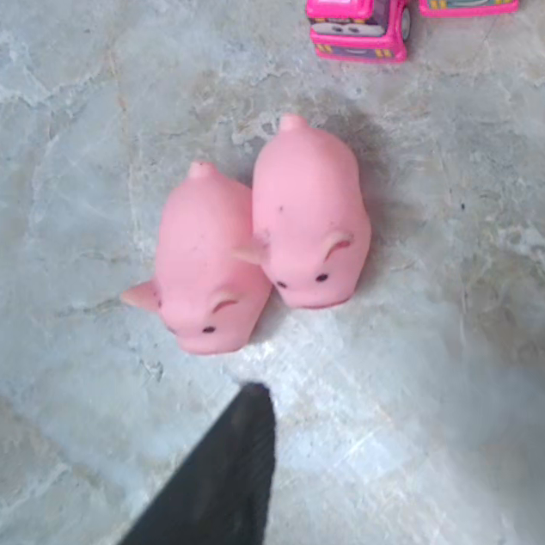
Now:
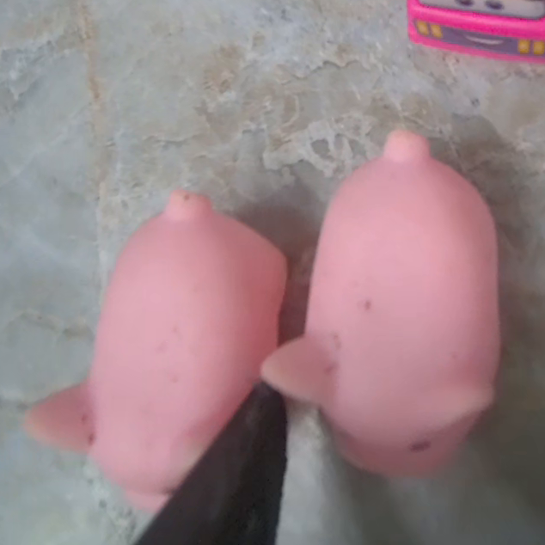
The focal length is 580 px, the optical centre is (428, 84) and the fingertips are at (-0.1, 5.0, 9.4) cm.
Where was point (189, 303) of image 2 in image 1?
[208, 221]
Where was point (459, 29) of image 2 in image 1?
[340, 46]
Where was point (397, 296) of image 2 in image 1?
[296, 201]
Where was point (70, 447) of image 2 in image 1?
[135, 319]
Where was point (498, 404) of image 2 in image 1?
[373, 265]
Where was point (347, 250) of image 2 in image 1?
[273, 173]
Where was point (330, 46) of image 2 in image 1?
[271, 64]
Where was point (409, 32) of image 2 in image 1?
[316, 51]
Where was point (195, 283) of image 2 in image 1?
[211, 210]
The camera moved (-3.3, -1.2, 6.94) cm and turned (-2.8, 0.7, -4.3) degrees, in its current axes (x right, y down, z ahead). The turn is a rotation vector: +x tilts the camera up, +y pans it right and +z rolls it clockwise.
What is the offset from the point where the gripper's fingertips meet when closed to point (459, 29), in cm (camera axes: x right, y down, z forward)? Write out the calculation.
In image 1: (340, 46)
Lens distortion: small
Without the rotation = (340, 46) rotated by (2.8, -0.7, 4.3) degrees = (336, 11)
Disparity in x = 336 - 459 = -123 px
Pixels from centre = 336 - 428 = -92 px
Depth = (focal length * move right - pixels from centre * move ahead) / disparity = (580 * (-3.3) - (-92) * 6.94) / (-123) = (-1914 - (-638.48)) / (-123) = -1275.52 / (-123) = 10.4 cm
Right of the camera = (x - centre x) * depth / focal length = (459 - 428) * 10.4 / 580 = 0.6 cm
Down from the camera = (y - centre y) * depth / focal length = (29 - 84) * 10.4 / 580 = -1.0 cm
Offset = (right, down, depth) - fingertips = (0.6, -1.0, 10.4) - (-0.1, 5.0, 9.4) = (0.7, -6.0, 1.0) cm
Between the fingers? no
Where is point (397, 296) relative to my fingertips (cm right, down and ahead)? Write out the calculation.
In image 1: (296, 201)
Lens distortion: small
Without the rotation = (296, 201) rotated by (2.8, -0.7, 4.3) degrees = (282, 162)
Disparity in y = 162 - 296 = -134 px
Pixels from centre = 162 - 84 = 78 px
Depth = (focal length * move down - pixels from centre * move ahead) / disparity = (580 * (-1.2) - 78 * 6.94) / (-134) = (-696 - 541.32) / (-134) = -1237.32 / (-134) = 9.2 cm
Right of the camera: about -0.5 cm
Down from the camera: about 3.2 cm
Offset = (right, down, depth) - fingertips = (-0.5, 3.2, 9.2) - (-0.1, 5.0, 9.4) = (-0.4, -1.8, -0.2) cm
Between the fingers? maybe
